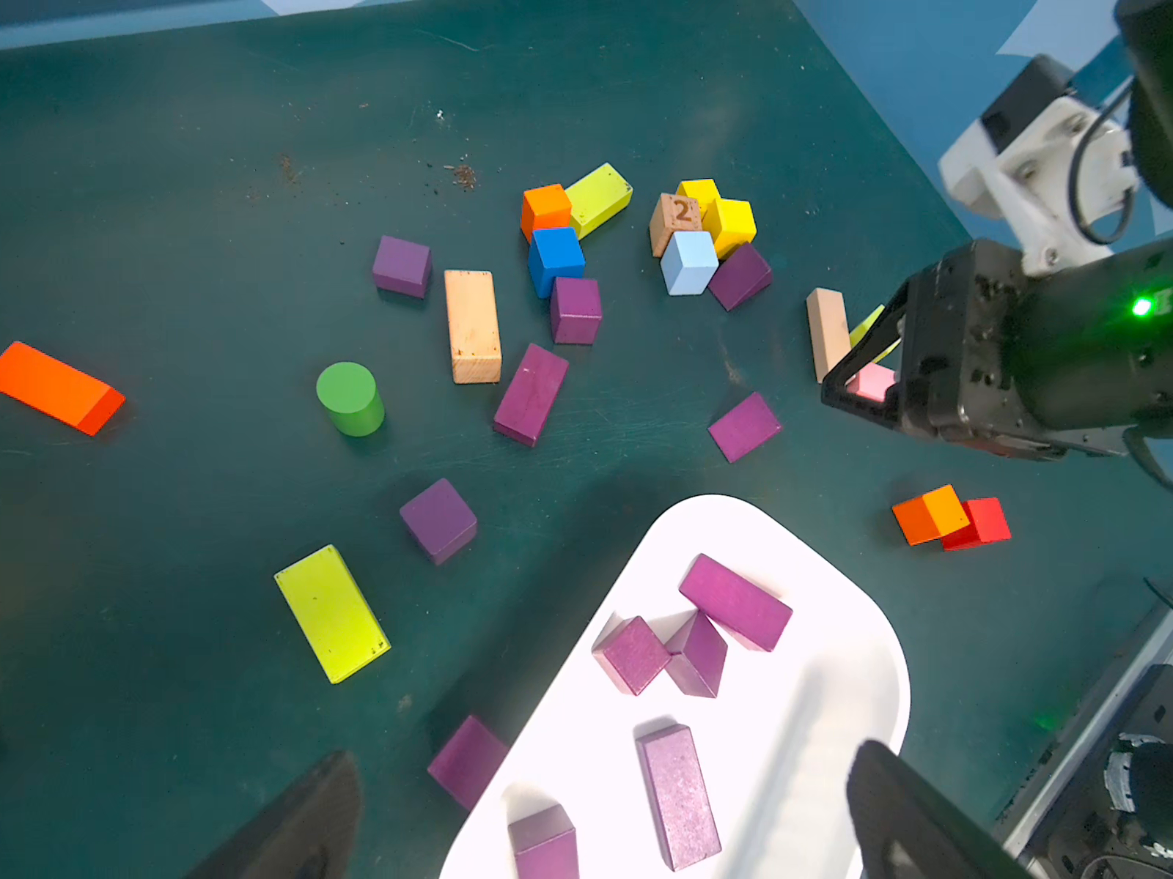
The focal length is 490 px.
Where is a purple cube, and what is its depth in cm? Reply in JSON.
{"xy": [535, 386], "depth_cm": 30.9}
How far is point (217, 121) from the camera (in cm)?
32.4
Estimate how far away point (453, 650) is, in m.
0.27
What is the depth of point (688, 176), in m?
0.42
